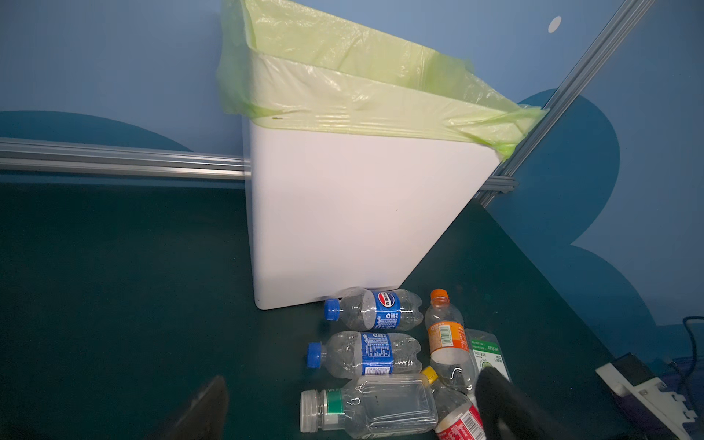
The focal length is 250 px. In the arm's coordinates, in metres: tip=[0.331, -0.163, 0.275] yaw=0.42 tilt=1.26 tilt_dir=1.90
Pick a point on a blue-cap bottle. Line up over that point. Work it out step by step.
Blue-cap bottle: at (375, 310)
Spot straight below the gripper: below the picture
Offset right in the picture ≈ 0.106 m
Offset up in the picture ≈ 0.155 m
Picture right, in the arm's axes = (cos(yaw), sin(yaw)) = (cos(0.42), sin(0.42)) = (0.913, 0.408)
Picture up, in the arm's axes = (-sin(yaw), cos(yaw)) = (-0.408, 0.913)
Move = offset right × picture right + offset up × picture up = 0.106 × (0.913, 0.408) + 0.155 × (-0.408, 0.913) = (0.034, 0.185) m
Goal = tip + move = (0.331, -0.163) + (0.034, 0.185) = (0.365, 0.022) m
Distance to move = √(0.034² + 0.185²) = 0.188 m
Lined up before moving (within 0.02 m)? 0.188 ≥ 0.02, so no
